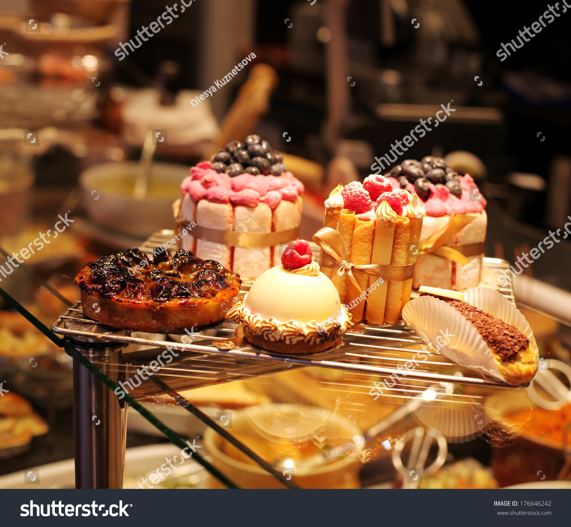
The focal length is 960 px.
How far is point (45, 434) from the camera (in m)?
0.924
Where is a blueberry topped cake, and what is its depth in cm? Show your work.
Location: (240, 207)
Edges: (219, 261), (265, 141)
Size in pixels = √((265 - 219)² + (261 - 141)²) = 129 px
Physical size ≈ 9.9 cm
Distance = focal length × physical size / size in pixels = 960 × 9.9 / 129 = 73.7 cm
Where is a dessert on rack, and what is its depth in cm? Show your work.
Location: (156, 291)
Edges: (80, 289), (237, 293)
Size in pixels = √((237 - 80)² + (293 - 289)²) = 157 px
Physical size ≈ 10.5 cm
Distance = focal length × physical size / size in pixels = 960 × 10.5 / 157 = 64.2 cm
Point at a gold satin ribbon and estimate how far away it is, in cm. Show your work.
Location: (241, 236)
Edges: (178, 227), (295, 238)
Size in pixels = √((295 - 178)² + (238 - 227)²) = 118 px
Physical size ≈ 9.1 cm
Distance = focal length × physical size / size in pixels = 960 × 9.1 / 118 = 74.0 cm
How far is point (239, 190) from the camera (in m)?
0.730
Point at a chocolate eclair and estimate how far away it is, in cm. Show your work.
Location: (477, 331)
Edges: (415, 298), (536, 362)
Size in pixels = √((536 - 415)² + (362 - 298)²) = 137 px
Physical size ≈ 8.9 cm
Distance = focal length × physical size / size in pixels = 960 × 8.9 / 137 = 62.4 cm
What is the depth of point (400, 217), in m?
0.658
